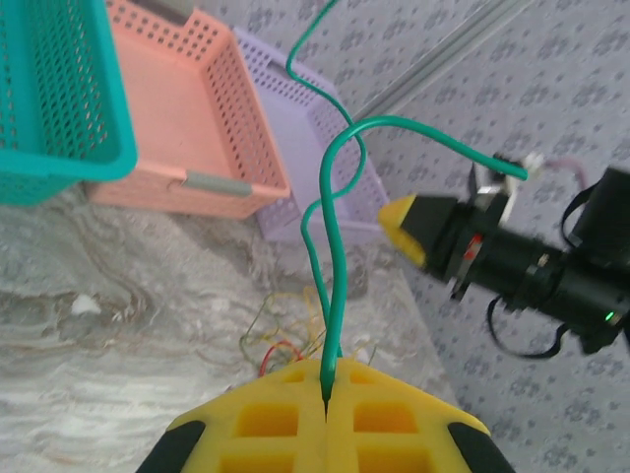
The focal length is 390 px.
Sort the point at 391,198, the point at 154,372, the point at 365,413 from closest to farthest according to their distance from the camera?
the point at 365,413 < the point at 154,372 < the point at 391,198

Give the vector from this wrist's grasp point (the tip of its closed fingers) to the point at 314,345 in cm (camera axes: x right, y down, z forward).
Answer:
(-0.8, 10.2, 39.6)

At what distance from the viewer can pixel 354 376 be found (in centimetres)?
8.1

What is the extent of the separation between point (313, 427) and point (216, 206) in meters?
0.399

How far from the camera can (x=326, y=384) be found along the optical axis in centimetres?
7.6

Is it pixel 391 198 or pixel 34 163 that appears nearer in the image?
pixel 34 163

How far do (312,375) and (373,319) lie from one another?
1.806 feet

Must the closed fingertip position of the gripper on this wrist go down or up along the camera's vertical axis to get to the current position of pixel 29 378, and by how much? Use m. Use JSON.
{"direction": "down", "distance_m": 0.064}

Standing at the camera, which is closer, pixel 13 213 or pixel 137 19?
pixel 13 213

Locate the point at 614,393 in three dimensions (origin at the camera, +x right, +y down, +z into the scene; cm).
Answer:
(46.1, 24.5, 59.8)

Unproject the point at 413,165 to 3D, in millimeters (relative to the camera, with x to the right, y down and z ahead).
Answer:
(209, -160, 857)

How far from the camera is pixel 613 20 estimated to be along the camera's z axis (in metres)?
0.642

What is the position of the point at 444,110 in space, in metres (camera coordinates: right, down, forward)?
(0.266, -0.269, 0.821)

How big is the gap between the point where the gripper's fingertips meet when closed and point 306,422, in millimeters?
29

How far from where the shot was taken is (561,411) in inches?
25.18

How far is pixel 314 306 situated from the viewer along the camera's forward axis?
0.526 m

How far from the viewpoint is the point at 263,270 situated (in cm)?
48.9

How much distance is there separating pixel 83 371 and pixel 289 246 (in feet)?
1.006

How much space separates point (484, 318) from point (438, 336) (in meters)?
0.101

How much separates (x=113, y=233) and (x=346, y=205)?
434 mm

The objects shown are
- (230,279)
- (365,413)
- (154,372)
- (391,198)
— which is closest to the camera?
(365,413)

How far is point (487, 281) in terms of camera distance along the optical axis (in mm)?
308

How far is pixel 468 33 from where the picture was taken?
775 millimetres

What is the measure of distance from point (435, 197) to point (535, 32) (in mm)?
604

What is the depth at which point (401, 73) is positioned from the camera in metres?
0.845

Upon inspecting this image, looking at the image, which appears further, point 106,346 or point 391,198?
point 391,198

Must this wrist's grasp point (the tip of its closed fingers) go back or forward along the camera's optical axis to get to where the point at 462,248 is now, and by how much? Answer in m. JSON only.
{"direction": "forward", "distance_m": 0.197}
